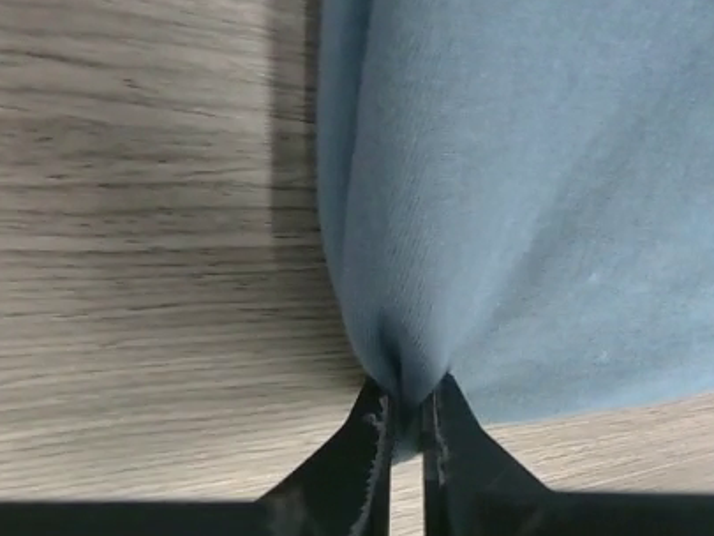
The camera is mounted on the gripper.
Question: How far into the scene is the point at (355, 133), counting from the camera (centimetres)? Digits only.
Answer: 11.5

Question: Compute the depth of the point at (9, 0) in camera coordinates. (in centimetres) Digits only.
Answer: 9.1

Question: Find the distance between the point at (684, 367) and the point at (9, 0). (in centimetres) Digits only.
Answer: 18.0

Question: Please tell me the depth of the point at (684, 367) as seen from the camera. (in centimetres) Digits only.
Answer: 19.0

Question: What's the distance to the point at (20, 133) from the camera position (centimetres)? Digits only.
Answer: 9.9

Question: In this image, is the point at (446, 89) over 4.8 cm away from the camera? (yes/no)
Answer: Yes.

